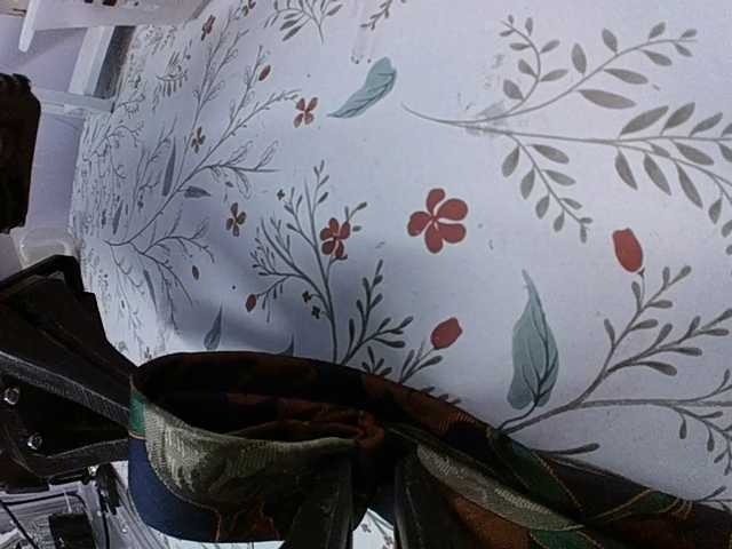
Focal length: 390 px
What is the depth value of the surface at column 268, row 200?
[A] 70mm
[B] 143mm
B
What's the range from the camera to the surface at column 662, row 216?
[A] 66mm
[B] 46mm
A
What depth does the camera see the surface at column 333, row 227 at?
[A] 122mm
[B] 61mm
A
